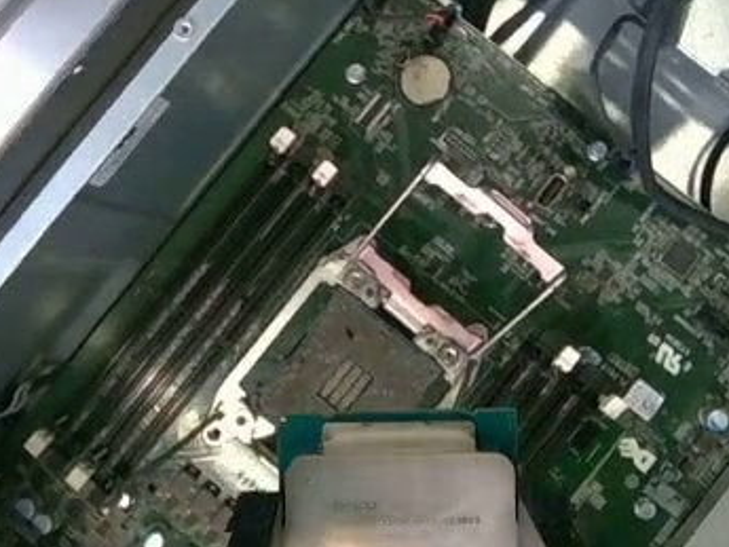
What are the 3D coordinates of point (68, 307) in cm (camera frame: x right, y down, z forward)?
(-10.6, 1.2, 30.0)

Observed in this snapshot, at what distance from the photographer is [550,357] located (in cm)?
32.2

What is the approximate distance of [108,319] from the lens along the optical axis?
0.332m

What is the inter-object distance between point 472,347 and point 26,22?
23.6cm

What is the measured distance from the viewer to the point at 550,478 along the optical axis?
31.5 cm

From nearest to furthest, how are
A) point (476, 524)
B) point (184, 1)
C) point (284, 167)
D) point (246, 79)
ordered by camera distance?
point (476, 524) < point (184, 1) < point (246, 79) < point (284, 167)

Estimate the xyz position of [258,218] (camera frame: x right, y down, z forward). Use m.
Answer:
(-0.042, -0.022, 0.330)

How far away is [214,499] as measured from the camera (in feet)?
1.077

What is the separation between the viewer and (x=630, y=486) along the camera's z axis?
1.092ft

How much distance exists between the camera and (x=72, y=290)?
0.288 m

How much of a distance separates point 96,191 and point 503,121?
0.555 feet

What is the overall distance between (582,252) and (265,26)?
0.513ft

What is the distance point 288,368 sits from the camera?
1.079 feet

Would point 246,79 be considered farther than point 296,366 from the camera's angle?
No

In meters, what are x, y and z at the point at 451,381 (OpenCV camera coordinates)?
(0.033, 0.041, 0.330)

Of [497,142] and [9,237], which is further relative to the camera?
[497,142]

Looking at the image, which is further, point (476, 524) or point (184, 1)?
point (184, 1)

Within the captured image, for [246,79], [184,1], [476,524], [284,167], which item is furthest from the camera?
[284,167]

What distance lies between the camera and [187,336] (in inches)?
12.96

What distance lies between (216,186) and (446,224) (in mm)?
92

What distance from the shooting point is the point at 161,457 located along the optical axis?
0.332 metres

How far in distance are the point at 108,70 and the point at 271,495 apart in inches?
3.85

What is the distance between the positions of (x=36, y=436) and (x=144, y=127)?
0.485 ft
